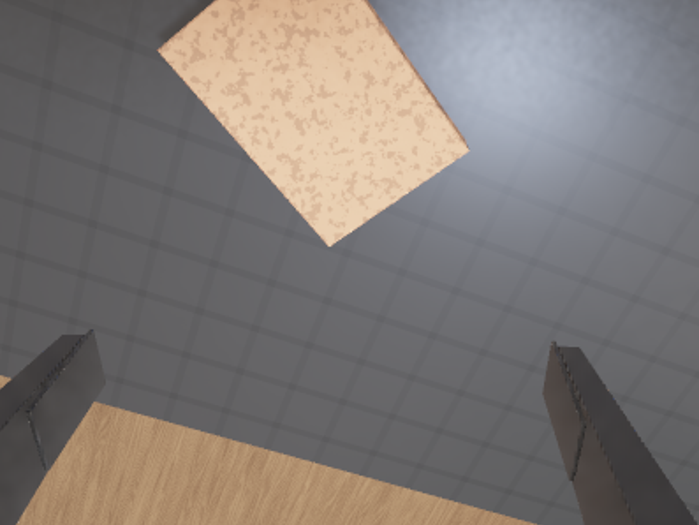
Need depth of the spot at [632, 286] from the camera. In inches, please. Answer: 13.3 inches, roughly.
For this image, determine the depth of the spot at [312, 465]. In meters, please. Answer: Roughly 1.543 meters from the viewpoint.
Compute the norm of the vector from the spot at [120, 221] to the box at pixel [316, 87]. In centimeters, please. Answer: About 13.4 centimeters, straight-line.
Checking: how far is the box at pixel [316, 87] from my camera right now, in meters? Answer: The camera is 0.278 meters from the box at pixel [316, 87].
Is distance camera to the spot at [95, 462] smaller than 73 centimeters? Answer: No.
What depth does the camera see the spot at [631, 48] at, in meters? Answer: Around 0.280 meters.
